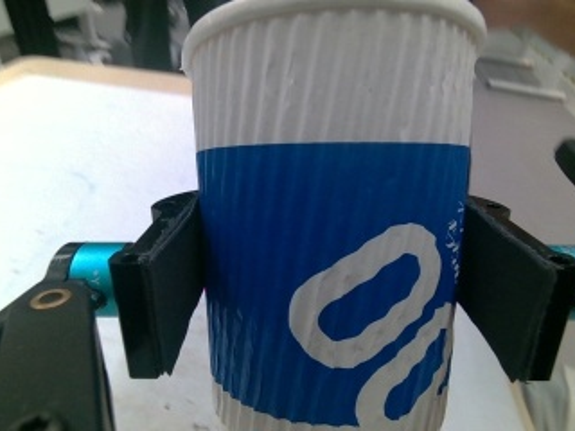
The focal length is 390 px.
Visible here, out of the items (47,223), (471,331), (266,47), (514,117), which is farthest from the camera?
(514,117)

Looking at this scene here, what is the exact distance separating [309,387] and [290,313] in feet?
0.049

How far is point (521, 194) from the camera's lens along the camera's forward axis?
60.32 inches

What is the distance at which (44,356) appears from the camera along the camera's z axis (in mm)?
54

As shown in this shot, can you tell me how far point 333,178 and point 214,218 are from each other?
0.091 feet

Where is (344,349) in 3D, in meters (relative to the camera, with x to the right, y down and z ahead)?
(0.011, 0.025, 0.072)

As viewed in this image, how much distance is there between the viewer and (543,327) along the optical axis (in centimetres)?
6.7

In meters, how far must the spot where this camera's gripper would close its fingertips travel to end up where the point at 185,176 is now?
0.258

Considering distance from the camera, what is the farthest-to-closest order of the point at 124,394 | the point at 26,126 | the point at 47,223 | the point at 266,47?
the point at 26,126, the point at 47,223, the point at 124,394, the point at 266,47

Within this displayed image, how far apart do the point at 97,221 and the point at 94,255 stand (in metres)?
0.234

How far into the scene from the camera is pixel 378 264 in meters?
0.070

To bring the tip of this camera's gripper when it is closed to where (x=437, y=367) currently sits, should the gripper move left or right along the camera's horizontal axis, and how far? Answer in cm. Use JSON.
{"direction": "right", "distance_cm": 2.1}

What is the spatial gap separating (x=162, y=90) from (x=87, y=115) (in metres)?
0.114

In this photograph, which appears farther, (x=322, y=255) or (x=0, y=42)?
(x=0, y=42)

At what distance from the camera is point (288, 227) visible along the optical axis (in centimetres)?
7.0

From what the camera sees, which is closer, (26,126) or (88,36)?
(26,126)

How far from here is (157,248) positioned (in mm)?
73

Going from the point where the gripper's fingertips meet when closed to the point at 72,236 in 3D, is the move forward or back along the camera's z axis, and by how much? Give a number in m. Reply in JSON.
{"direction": "forward", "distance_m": 0.163}

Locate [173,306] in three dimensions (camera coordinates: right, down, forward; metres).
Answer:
(-0.023, 0.018, 0.078)

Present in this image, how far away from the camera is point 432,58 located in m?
0.067

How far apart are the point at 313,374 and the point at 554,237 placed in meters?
1.561

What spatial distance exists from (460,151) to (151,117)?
1.349ft

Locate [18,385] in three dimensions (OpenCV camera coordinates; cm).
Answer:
(-3.4, 2.2, 5.0)

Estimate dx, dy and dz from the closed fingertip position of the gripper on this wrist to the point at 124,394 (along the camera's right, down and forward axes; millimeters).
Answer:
(-92, 82, 81)

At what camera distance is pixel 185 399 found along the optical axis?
19.6 cm

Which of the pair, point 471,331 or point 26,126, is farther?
point 26,126

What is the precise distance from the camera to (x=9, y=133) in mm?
374
